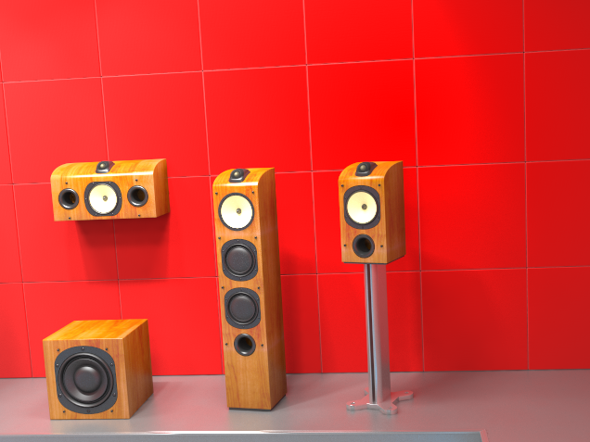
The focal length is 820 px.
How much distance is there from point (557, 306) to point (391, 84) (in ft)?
4.29

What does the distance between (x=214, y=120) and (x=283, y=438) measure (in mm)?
1555

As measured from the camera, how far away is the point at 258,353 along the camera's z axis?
3.52m

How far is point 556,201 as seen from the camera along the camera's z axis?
12.5ft

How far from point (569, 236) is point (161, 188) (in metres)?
1.93

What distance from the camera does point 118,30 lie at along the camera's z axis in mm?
3975

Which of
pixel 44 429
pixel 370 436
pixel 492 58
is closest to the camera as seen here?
pixel 370 436

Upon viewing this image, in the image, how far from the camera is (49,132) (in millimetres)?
4082

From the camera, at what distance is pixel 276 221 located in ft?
12.0

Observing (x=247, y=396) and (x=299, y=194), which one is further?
(x=299, y=194)

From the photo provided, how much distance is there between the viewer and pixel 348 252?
3.43m

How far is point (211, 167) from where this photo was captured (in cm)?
400

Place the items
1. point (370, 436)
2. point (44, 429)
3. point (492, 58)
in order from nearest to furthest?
point (370, 436) < point (44, 429) < point (492, 58)

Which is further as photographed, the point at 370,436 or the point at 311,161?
the point at 311,161

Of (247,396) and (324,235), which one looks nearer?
(247,396)

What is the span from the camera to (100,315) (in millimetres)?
4165

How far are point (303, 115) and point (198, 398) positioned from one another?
4.63ft

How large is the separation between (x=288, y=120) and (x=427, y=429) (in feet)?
5.17

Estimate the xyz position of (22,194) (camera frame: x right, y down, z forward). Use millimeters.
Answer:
(-1356, -133, 4141)

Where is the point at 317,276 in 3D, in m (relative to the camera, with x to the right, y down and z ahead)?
(0.11, 0.27, 3.99)

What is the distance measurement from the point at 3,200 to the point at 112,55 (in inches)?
36.3

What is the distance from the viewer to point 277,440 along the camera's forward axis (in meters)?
3.29

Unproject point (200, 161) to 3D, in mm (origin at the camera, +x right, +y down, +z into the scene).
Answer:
(-455, -287, 4003)
